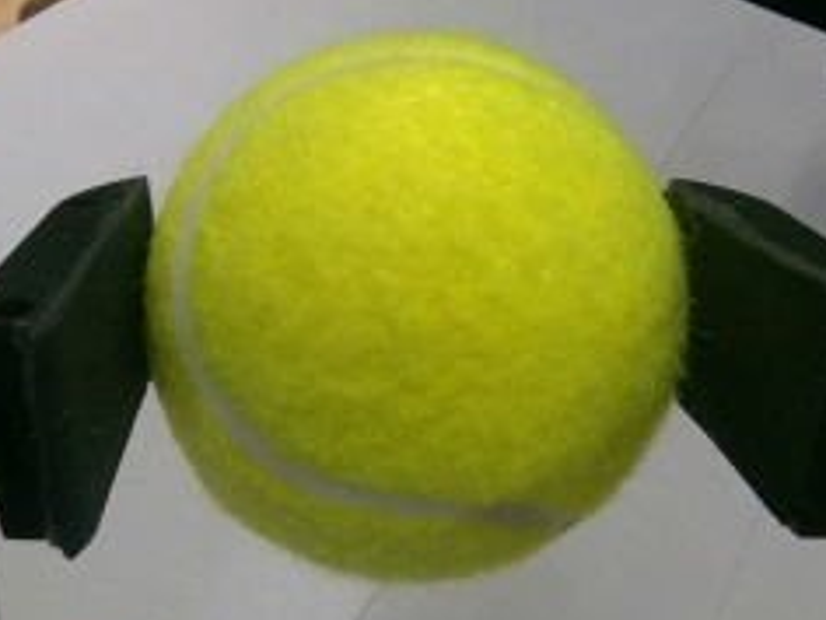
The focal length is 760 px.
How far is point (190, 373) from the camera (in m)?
0.091
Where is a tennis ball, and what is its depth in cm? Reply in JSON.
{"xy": [414, 281], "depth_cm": 8.2}
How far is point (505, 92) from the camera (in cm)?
9.1
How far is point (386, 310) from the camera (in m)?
0.082
